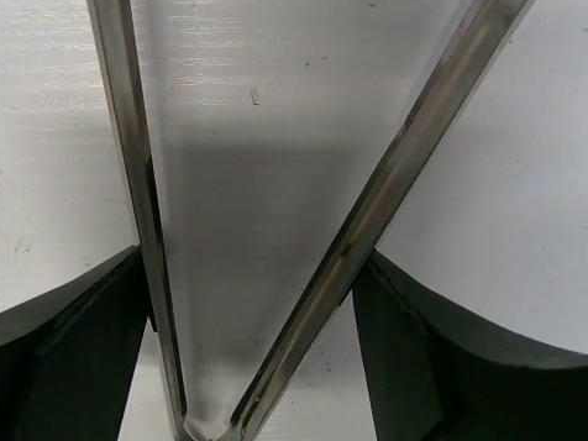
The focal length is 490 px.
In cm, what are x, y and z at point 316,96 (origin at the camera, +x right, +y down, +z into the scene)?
(0.6, -3.1, 12.2)

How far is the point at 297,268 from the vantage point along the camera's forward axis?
5.98 inches

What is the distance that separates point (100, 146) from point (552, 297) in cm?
14.8

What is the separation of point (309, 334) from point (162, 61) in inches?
3.92

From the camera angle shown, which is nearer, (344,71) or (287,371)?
(344,71)

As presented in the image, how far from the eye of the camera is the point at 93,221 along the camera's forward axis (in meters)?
0.14

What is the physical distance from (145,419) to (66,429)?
4.39 inches

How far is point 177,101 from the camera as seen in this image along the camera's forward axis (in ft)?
0.40

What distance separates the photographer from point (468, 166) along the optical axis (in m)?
0.13

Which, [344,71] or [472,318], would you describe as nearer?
[472,318]

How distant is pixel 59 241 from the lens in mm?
144

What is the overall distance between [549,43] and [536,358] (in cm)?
8.4

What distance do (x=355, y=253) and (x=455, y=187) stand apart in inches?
1.36

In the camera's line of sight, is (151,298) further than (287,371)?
No

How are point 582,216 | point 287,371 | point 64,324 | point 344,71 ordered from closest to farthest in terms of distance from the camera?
point 64,324
point 344,71
point 582,216
point 287,371

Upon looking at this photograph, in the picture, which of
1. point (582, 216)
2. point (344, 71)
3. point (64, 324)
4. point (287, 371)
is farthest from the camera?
point (287, 371)

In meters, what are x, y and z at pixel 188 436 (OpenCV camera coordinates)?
(-0.042, 0.086, 0.193)

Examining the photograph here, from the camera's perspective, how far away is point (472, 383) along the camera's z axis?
0.07 m

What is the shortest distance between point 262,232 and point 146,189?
0.04 m

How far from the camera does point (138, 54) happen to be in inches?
4.51

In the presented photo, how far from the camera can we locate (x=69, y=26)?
0.11 metres

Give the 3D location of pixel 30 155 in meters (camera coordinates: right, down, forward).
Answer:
(-0.072, -0.018, 0.128)

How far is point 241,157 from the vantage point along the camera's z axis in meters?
0.13
